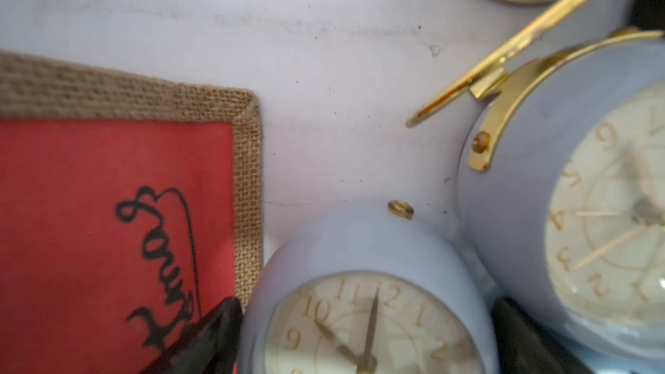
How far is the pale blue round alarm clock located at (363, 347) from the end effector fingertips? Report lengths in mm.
15mm
